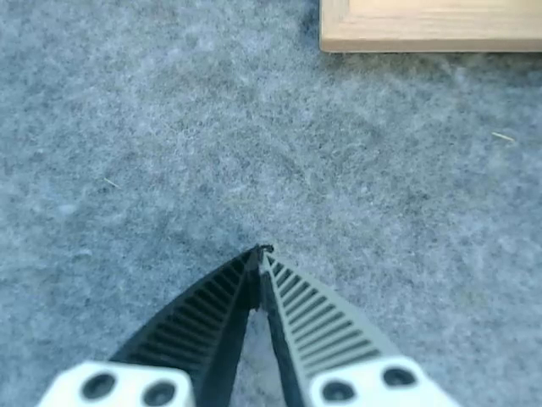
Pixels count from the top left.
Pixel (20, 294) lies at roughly 13.5 centimetres from the camera.
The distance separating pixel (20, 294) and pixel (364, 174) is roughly 12.8 centimetres.
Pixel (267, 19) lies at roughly 14.1 centimetres from the camera.
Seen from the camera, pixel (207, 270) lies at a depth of 13.3 centimetres.
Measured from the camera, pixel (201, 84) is 13.9 centimetres away.
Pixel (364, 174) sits 13.3 centimetres from the camera.
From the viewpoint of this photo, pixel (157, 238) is 13.5 centimetres away.
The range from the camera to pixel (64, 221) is 13.7 centimetres.
